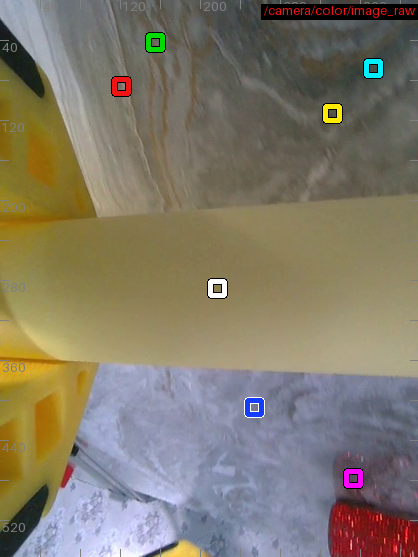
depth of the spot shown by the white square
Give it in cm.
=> 5 cm.
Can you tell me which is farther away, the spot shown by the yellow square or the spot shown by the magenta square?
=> The spot shown by the magenta square.
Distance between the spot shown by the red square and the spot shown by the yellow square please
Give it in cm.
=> 5 cm.
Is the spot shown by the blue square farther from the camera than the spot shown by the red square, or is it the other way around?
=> The spot shown by the blue square.
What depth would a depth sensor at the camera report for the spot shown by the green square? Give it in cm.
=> 8 cm.
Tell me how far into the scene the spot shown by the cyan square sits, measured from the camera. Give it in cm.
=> 7 cm.
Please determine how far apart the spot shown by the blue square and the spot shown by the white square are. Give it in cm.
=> 16 cm.
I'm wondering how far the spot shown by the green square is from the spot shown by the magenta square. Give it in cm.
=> 26 cm.
